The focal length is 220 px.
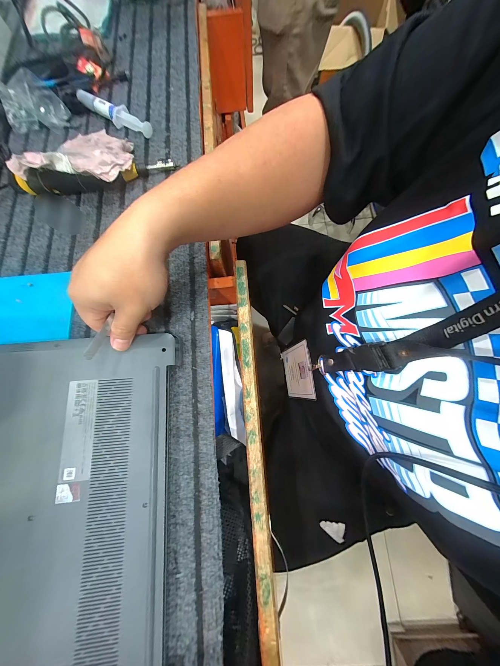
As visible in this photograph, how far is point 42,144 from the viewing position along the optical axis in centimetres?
37.8

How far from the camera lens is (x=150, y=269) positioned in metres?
0.197

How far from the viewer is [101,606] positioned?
20.0cm

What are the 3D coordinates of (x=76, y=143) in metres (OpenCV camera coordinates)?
(-0.283, -0.309, 0.355)

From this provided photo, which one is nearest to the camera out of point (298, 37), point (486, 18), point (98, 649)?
point (486, 18)

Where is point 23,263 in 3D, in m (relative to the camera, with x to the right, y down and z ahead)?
(-0.332, -0.103, 0.320)

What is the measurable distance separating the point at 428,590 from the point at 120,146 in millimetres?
1594

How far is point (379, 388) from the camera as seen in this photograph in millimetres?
235

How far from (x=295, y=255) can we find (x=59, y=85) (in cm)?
52.0

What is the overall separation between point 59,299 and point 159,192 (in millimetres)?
230

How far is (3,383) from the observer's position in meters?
0.238

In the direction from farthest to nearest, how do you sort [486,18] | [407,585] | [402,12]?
[402,12]
[407,585]
[486,18]

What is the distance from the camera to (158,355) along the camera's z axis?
25.4 centimetres

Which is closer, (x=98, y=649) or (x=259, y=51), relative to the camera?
(x=98, y=649)

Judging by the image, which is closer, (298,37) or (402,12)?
(298,37)

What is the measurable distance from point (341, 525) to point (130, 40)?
99.9 cm

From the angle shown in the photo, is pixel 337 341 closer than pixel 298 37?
Yes

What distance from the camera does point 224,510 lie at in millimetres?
297

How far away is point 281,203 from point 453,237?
0.538 feet

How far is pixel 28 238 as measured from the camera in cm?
33.1

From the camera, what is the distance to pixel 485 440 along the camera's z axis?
0.487 feet

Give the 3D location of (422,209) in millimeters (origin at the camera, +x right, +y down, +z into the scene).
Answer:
(157, -113, 198)

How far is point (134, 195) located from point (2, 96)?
11.74 inches
